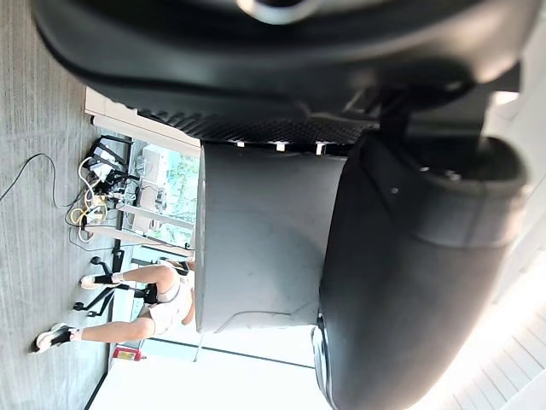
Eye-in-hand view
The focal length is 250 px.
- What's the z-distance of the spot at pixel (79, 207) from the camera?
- ~1484 mm.
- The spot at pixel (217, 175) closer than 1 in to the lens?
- No.
